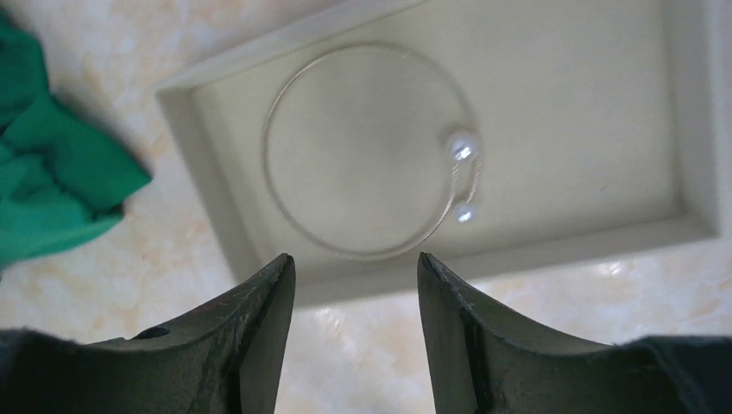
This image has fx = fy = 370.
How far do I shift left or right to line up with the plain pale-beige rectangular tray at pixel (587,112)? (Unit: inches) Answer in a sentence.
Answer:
The off-center distance of the plain pale-beige rectangular tray at pixel (587,112) from the gripper centerline is 4.0 in right.
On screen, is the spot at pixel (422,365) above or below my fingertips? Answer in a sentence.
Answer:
In the picture, the spot at pixel (422,365) is below the fingertips.
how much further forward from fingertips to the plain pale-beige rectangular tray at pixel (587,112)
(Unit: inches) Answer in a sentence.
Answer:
For the fingertips to be even with the plain pale-beige rectangular tray at pixel (587,112), the arm must advance 2.3 in.
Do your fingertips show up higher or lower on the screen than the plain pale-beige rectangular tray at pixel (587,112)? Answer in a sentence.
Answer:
In the picture, the fingertips appear lower than the plain pale-beige rectangular tray at pixel (587,112).
